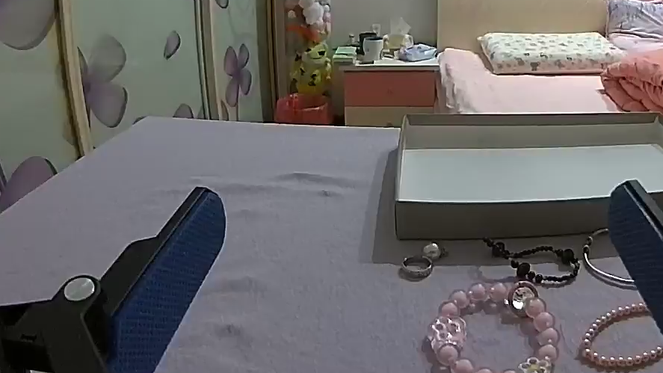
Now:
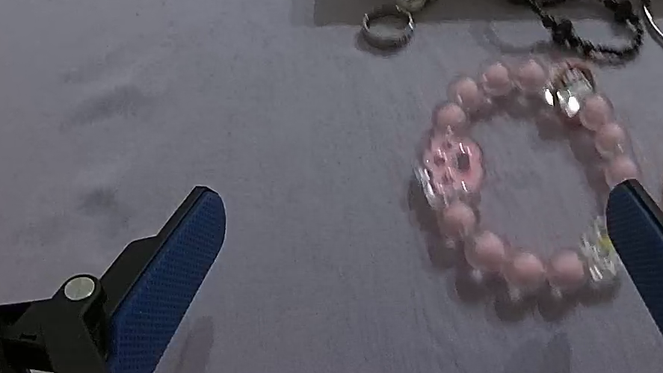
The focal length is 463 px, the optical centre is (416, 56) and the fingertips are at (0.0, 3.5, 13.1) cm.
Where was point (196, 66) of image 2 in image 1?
[296, 279]
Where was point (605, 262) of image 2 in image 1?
out of view
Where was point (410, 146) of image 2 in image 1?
[425, 325]
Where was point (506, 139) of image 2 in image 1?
[481, 323]
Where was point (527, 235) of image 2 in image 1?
[488, 366]
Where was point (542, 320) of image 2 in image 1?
out of view
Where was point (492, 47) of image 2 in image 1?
[478, 279]
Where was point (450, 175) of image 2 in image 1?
[445, 333]
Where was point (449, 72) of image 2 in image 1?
[451, 290]
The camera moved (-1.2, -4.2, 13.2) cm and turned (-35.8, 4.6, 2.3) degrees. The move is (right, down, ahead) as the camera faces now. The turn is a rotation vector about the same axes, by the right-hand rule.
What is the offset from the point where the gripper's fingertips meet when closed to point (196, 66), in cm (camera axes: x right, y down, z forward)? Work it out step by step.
Same point in image 1: (296, 279)
Lens distortion: too large to triangulate
Estimated depth ≈ 17.7 cm
Right of the camera ≈ -9.2 cm
Down from the camera ≈ 0.4 cm
Offset = (right, down, depth) − fingertips = (-9.2, 0.4, 17.7) − (0.0, 3.5, 13.1) = (-9.2, -3.1, 4.6) cm
Is that point where the fingertips would close? no
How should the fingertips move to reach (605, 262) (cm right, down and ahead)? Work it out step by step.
Same point in image 1: out of view, so can't triangulate
Estimated depth ≈ 12.4 cm
Right of the camera ≈ 5.8 cm
Down from the camera ≈ 6.4 cm
Offset = (right, down, depth) − fingertips = (5.8, 6.4, 12.4) − (0.0, 3.5, 13.1) = (5.8, 2.9, -0.7) cm
Is that point where the fingertips would close? no
